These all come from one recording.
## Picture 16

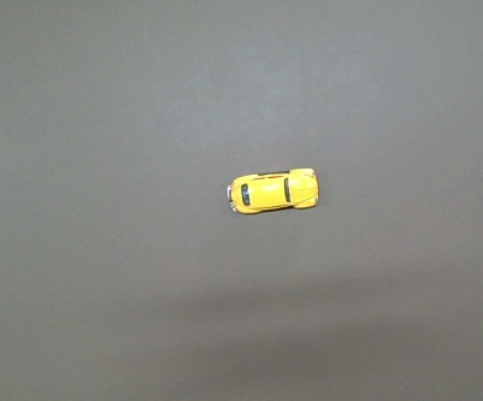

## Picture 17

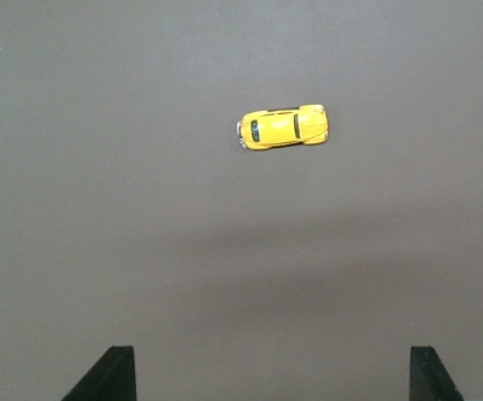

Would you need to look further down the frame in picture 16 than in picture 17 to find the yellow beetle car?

yes

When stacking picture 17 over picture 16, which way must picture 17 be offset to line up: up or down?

down

